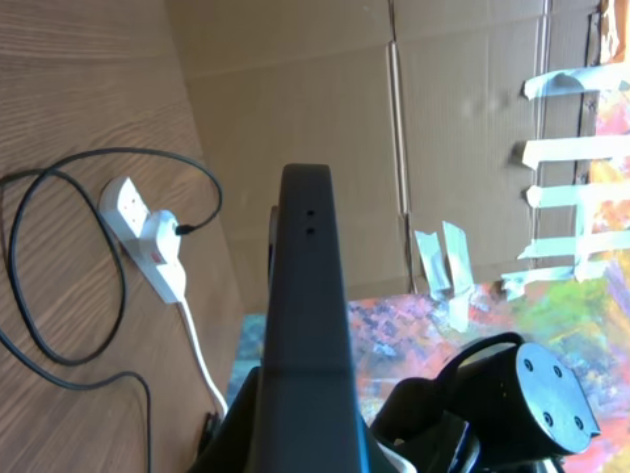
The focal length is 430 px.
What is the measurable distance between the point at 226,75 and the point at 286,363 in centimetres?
91.7

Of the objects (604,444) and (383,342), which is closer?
(383,342)

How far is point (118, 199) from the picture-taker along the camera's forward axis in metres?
0.485

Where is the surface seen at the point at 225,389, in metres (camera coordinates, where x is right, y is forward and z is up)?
(-0.179, 0.838, -0.303)

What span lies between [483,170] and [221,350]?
2.307 ft

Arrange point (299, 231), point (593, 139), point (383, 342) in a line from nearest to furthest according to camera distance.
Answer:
1. point (299, 231)
2. point (593, 139)
3. point (383, 342)

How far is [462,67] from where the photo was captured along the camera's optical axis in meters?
0.901

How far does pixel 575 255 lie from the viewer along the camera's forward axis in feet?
3.580

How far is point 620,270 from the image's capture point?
43.71 inches

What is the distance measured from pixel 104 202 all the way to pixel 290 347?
0.475 meters

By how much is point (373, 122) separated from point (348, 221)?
23.6 centimetres

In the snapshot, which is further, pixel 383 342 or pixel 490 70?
pixel 383 342

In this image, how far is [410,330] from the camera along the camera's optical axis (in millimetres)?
1177

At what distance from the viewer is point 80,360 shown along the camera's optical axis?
1.310 feet

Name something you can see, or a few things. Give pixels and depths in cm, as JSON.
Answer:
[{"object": "socket", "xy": [147, 237], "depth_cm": 51.1}, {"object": "cardboard wall", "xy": [311, 79], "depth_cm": 90.2}]

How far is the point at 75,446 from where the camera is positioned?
37.6 centimetres

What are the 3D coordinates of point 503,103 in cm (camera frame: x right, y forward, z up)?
(40.6, 93.1, 28.7)

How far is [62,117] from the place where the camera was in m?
0.434
